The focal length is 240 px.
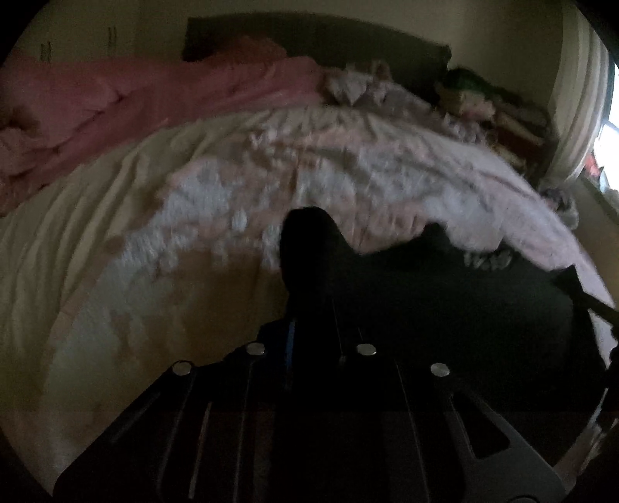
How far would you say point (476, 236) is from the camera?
250 mm

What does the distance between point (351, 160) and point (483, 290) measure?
244mm

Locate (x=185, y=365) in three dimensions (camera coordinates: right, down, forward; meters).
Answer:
(-0.043, 0.041, 0.068)

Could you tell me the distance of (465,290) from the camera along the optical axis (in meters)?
0.164

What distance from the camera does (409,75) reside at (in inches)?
52.49

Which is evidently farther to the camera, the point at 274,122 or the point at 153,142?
the point at 274,122

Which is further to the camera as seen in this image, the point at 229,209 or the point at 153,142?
the point at 153,142

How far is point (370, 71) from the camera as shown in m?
1.180

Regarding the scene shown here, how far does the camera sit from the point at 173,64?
20.85 inches

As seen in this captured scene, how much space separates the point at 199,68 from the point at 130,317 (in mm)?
763

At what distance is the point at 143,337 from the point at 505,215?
1.674ft

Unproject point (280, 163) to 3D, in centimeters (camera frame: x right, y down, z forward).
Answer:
(-3.8, -11.0, 30.2)

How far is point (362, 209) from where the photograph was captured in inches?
9.17

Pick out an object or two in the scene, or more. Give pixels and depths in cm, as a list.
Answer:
- small black garment (445, 310): 15.1 cm
- pink blanket (135, 97): 39.8 cm

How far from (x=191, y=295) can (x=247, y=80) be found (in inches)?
26.84

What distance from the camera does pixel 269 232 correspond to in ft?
0.622

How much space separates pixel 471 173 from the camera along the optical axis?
0.451m

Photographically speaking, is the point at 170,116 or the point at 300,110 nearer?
the point at 170,116
